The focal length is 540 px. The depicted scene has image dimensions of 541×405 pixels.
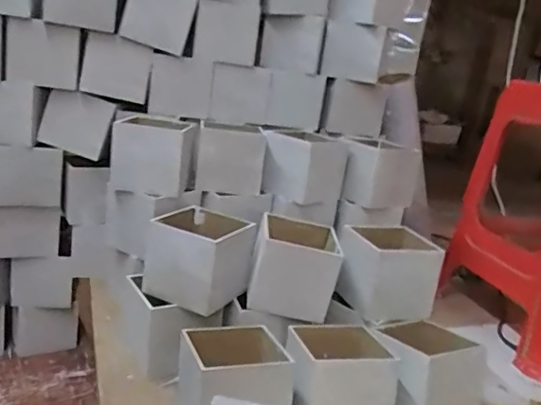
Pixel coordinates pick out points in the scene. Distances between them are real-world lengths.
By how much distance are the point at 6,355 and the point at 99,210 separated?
0.357 m

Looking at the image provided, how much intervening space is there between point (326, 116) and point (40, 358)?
0.754 metres

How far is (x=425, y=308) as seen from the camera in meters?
0.806

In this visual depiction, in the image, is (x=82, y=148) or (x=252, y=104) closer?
(x=82, y=148)

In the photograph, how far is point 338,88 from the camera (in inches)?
43.31

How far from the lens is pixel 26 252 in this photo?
3.307 feet

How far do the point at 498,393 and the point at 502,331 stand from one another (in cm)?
22.3

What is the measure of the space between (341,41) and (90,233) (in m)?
0.608

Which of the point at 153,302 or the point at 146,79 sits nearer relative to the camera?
the point at 153,302

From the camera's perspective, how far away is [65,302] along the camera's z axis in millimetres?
1069

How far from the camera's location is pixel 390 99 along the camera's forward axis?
1.116m

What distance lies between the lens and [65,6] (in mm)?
977

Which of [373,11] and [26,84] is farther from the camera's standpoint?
[373,11]

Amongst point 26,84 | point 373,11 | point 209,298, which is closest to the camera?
point 209,298

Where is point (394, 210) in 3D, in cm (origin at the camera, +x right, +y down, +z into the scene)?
(22.9, 1.5, 99.9)

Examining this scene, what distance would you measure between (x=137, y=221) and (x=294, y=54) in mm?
448

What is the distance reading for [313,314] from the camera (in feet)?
2.559

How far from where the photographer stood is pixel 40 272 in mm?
1027

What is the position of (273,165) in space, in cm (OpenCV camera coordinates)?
(0.5, -6.4, 93.1)

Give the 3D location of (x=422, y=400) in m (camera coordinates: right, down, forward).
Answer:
(0.189, 0.248, 0.675)

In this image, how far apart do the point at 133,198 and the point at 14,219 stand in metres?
0.270

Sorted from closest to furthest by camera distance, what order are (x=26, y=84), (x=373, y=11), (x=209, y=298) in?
(x=209, y=298)
(x=26, y=84)
(x=373, y=11)

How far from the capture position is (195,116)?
1.031 metres
